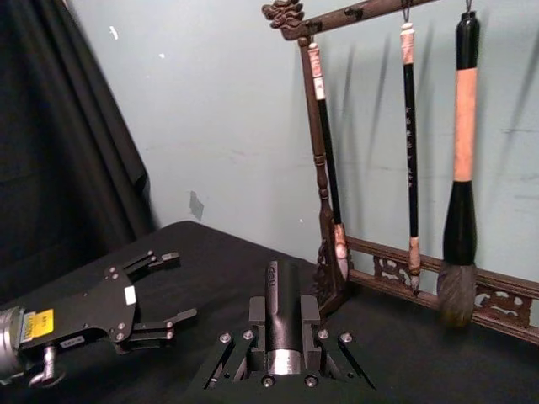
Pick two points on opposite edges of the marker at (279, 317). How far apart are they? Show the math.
Real size: about 1.6 cm
Edge pixels: (265, 318), (301, 316)
Size in the image = sqrt((301 - 265)^2 + (318 - 316)^2) = 36 px
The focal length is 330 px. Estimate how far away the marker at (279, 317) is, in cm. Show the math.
Distance = focal length * real size / size in the image = 330 * 1.6 / 36 = 14.7 cm
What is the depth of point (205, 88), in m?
0.569
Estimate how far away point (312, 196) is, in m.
0.492
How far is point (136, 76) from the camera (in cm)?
72.9
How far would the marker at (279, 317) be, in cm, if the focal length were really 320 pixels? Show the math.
Distance = focal length * real size / size in the image = 320 * 1.6 / 36 = 14.2 cm
